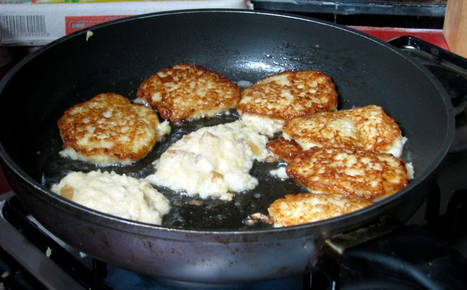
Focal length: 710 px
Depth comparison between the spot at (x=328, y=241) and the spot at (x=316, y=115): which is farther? the spot at (x=316, y=115)
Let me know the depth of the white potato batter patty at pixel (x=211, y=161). 47.1 cm
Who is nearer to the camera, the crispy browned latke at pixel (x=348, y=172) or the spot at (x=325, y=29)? the crispy browned latke at pixel (x=348, y=172)
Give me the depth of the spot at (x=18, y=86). 47.8 cm
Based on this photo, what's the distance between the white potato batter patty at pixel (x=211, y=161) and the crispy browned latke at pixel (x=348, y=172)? 8.9 cm
